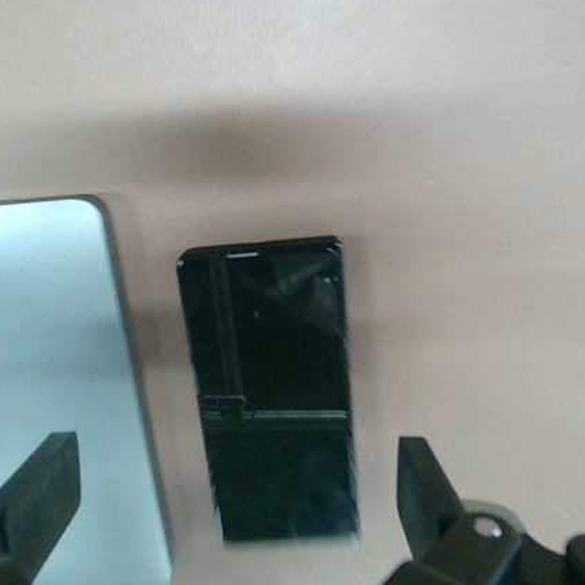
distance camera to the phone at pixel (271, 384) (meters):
0.237
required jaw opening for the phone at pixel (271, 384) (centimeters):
6.6
